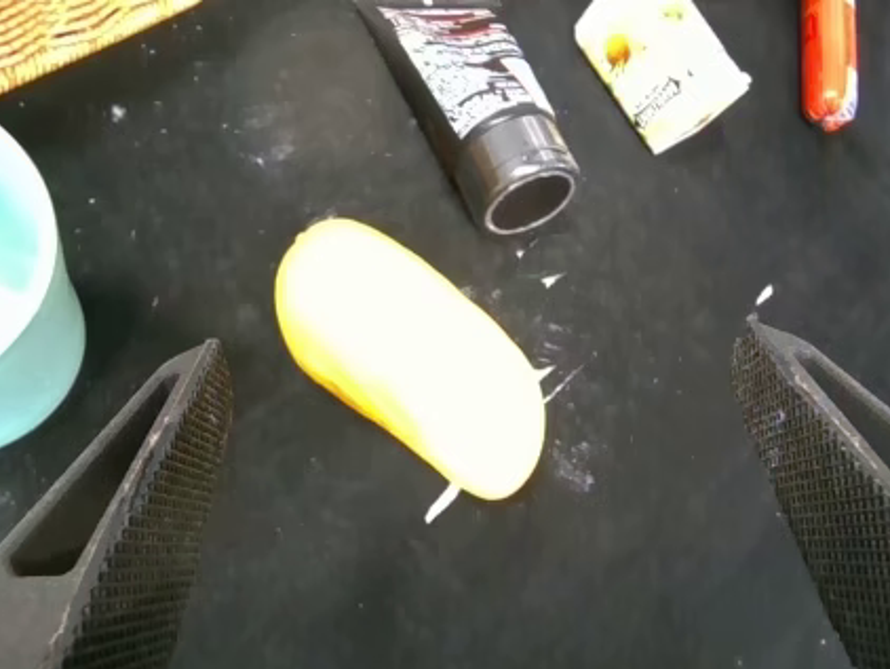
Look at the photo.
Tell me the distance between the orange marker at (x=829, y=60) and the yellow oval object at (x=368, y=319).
Somewhere around 34.4 centimetres.
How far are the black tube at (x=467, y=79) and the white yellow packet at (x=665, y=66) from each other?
approx 11.4 centimetres
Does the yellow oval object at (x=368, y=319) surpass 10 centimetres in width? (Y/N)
N.
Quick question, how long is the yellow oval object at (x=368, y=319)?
Around 11.5 centimetres, longest side.
